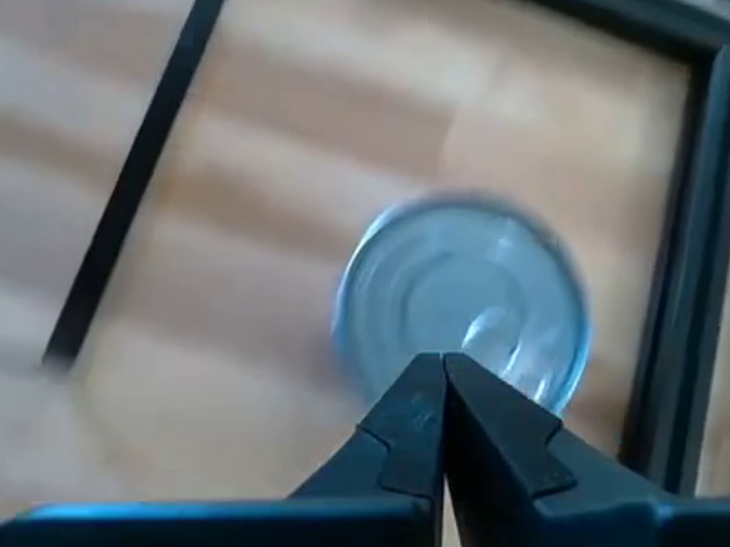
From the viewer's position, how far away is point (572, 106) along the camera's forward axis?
254 mm

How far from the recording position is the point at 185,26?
0.783 feet

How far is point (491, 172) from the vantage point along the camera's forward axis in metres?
0.243

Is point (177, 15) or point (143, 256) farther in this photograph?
point (177, 15)

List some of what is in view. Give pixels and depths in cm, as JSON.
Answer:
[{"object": "black frame rail", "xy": [674, 312], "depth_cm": 22.7}]

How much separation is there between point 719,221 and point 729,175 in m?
0.021

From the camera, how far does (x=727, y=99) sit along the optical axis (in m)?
0.247

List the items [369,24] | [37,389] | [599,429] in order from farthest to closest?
[369,24]
[599,429]
[37,389]

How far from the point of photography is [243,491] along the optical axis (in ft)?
0.677

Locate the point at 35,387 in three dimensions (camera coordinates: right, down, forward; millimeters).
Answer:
(-111, 39, 205)

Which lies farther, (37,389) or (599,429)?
(599,429)

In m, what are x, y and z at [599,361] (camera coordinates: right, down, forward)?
(0.094, 0.035, 0.232)

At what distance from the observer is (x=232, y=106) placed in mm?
234

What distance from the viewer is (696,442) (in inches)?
8.40

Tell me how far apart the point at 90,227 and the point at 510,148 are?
0.166 meters

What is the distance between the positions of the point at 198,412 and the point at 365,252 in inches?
3.22

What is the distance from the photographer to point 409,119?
243 millimetres

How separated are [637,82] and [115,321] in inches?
9.44
